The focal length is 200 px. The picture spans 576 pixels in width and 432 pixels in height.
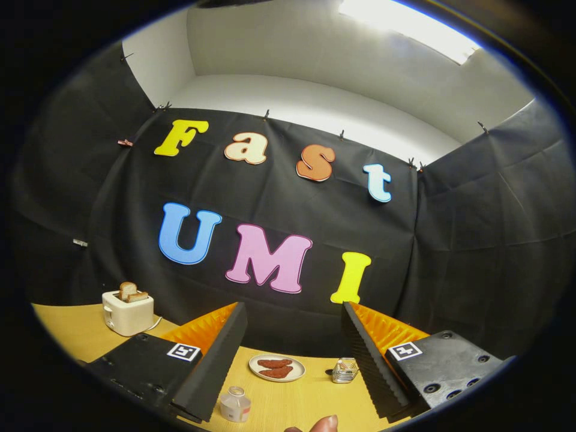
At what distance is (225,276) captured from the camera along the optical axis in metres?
0.80

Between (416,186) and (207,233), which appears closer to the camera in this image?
(207,233)

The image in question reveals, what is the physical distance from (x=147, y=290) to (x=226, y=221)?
60.2 cm

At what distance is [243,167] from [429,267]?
111.7cm

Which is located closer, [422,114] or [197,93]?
[197,93]

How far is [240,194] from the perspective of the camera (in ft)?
3.03

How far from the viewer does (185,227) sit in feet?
2.79

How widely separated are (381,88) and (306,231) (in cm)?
206.8

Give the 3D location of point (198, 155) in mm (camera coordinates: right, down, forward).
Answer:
(-499, -392, 972)

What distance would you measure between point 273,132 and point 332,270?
3.042ft

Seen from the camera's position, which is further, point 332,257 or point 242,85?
point 242,85

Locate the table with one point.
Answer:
[70, 327]

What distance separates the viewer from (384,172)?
3.487 feet

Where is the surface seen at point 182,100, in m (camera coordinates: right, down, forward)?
(-1.008, -1.254, 1.335)

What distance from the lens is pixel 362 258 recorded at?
884 mm

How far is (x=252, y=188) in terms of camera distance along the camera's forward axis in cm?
94.0

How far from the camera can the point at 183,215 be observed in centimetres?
86.8

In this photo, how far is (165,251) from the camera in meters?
0.81
